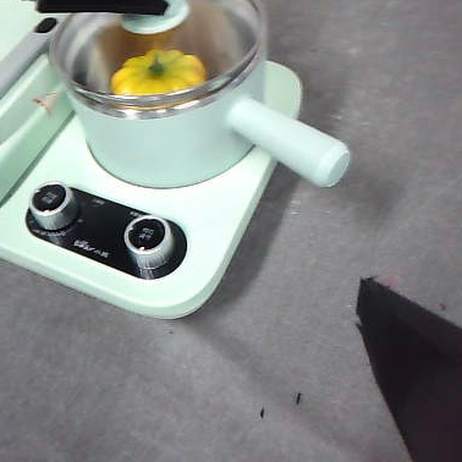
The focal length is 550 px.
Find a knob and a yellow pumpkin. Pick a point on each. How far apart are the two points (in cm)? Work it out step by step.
Knob: pixel (53, 202), depth ≈ 41.2 cm
Yellow pumpkin: pixel (159, 71), depth ≈ 44.0 cm
Difference across the image ≈ 13.0 cm
Depth difference = 44.0 - 41.2 = 2.8 cm
Straight-line distance = √(difference across the image² + depth difference²) = √(13.0² + 2.8²) = 13.3 cm
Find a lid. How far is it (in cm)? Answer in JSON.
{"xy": [230, 21], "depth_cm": 41.8}
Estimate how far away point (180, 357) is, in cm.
39.7
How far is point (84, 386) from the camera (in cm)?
39.6
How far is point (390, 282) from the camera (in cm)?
40.5
